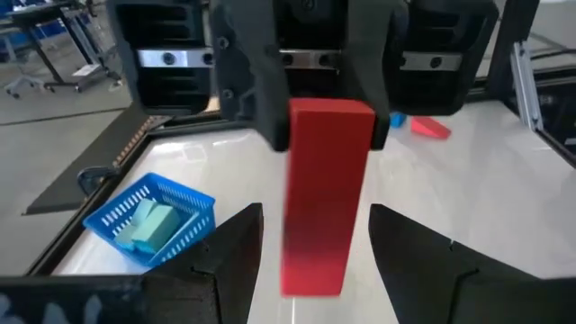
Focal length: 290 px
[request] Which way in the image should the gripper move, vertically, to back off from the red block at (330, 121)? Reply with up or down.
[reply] down
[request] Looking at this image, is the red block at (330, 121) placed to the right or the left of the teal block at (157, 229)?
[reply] right
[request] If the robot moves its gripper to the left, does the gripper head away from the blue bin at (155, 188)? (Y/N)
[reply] N
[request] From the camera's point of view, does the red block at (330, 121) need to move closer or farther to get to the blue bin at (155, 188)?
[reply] farther
